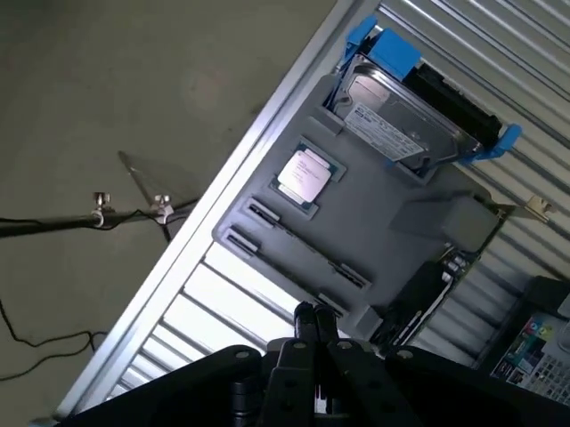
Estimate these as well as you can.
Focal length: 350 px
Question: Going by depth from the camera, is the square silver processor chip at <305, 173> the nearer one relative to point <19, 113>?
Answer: Yep

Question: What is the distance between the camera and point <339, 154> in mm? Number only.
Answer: 354

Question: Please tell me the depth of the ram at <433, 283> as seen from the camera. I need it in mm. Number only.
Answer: 289

